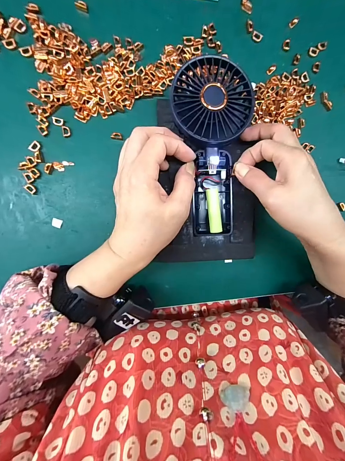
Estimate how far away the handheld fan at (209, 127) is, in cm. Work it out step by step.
Edges: (199, 57), (229, 233)
Actual size ≈ 20.0 cm
Size in the image = √((229 − 199)² + (233 − 57)²) = 179 px
Focal length ≈ 210 px
Depth = focal length × actual size ÷ size in the image = 210 × 20.0 ÷ 179 = 23.5 cm
